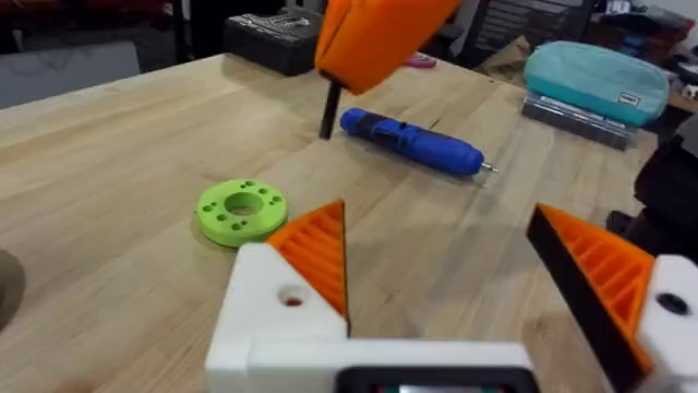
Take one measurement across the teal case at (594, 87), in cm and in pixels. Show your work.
True size ≈ 11.0 cm
Edge pixels: (587, 109), (607, 50)
Apparent size = √((607 − 587)² + (109 − 50)²) = 62 px
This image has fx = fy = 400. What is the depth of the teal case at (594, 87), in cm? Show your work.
Distance = focal length × true size / apparent size = 400 × 11.0 / 62 = 71.0 cm
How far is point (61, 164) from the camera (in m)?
0.432
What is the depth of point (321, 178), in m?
0.489
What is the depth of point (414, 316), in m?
0.348
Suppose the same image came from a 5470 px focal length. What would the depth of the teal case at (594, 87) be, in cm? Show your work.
Distance = focal length × true size / apparent size = 5470 × 11.0 / 62 = 970.5 cm
